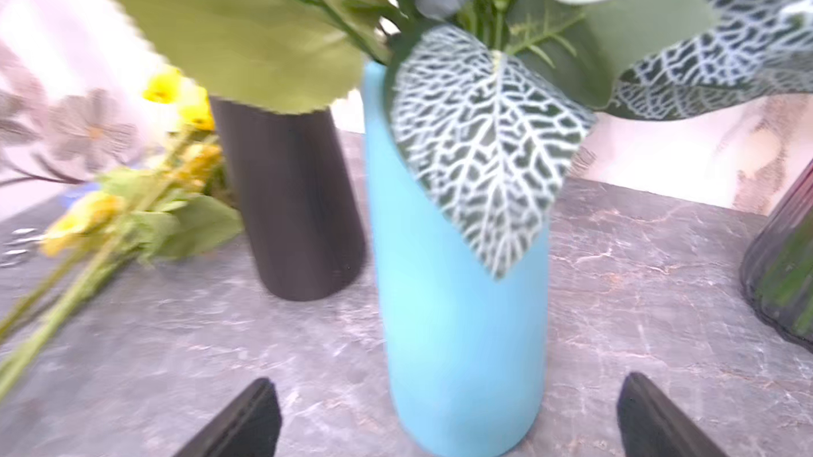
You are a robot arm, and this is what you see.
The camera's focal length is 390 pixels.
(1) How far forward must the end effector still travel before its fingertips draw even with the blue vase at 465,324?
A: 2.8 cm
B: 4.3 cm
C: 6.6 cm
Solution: C
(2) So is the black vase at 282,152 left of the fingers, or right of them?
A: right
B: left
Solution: B
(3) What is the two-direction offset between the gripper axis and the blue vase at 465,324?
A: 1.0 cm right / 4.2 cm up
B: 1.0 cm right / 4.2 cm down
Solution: B
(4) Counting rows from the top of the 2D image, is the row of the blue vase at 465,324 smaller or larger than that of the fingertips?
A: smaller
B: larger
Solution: A
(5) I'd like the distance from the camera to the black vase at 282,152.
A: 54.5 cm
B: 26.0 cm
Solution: B
